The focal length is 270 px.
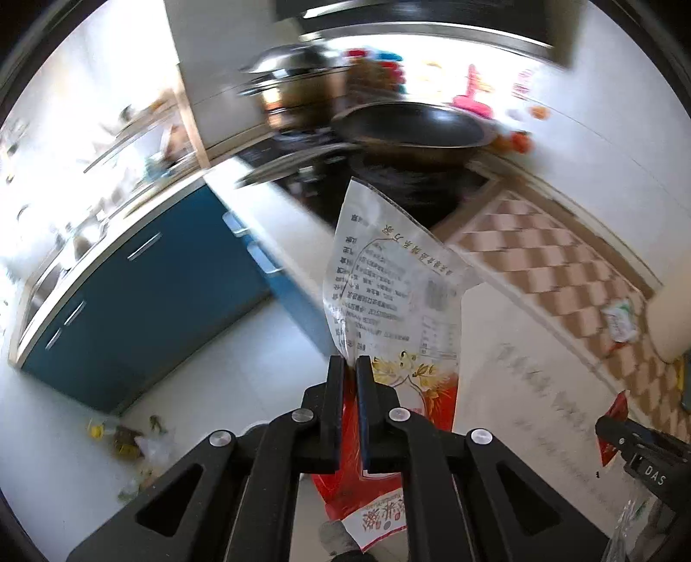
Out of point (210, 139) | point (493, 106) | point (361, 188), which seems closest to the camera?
point (361, 188)

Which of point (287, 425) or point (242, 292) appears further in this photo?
point (242, 292)

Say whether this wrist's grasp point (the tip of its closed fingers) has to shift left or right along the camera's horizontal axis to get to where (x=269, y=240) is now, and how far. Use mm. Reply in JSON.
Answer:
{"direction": "left", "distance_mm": 149}

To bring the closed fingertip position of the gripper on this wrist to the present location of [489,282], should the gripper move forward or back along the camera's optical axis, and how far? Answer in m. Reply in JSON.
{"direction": "forward", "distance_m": 0.241}

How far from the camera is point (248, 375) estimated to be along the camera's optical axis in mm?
1128

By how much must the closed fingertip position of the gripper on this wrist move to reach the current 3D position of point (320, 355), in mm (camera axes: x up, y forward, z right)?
(-254, 1022, -115)

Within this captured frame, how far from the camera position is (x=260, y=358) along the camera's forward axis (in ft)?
3.854

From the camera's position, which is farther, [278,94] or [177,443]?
[177,443]

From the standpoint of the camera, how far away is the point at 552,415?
0.237 meters

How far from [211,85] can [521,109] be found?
88.9cm

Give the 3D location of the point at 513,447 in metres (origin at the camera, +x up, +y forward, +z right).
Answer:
(-0.191, 0.231, 0.204)

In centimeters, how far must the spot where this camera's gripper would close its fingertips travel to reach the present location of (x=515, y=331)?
30.8

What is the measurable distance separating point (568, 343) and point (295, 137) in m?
0.820

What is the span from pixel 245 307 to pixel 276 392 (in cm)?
47.5

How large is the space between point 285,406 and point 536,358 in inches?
39.19

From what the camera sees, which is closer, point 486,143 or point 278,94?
point 486,143

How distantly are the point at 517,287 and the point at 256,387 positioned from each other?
1.096 meters

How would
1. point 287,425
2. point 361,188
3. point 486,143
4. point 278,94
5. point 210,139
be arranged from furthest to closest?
1. point 210,139
2. point 278,94
3. point 486,143
4. point 361,188
5. point 287,425

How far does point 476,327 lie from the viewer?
333 millimetres

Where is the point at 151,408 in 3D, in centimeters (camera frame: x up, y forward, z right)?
(-64.2, 104.3, -106.7)

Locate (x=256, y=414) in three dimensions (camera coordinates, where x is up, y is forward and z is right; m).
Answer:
(-0.543, 1.018, -0.395)

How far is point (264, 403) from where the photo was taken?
1.045 meters

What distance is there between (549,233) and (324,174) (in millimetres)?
534

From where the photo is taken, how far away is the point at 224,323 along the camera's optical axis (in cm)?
124.5

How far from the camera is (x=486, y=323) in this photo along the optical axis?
334 mm

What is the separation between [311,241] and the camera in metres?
0.468

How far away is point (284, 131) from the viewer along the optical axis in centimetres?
64.7
